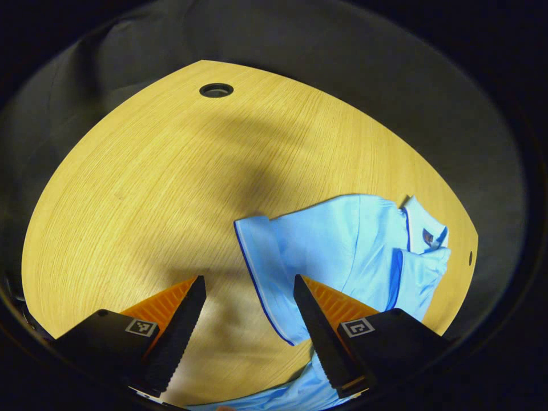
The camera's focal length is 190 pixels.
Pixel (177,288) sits 11.3cm from the camera.
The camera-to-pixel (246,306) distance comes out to 15.8cm.
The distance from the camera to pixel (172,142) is 20.4cm.
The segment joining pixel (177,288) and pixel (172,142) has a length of 20.2cm.
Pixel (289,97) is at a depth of 27.9cm.
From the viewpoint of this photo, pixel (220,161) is 20.6cm away.
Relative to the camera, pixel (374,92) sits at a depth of 23.2cm.
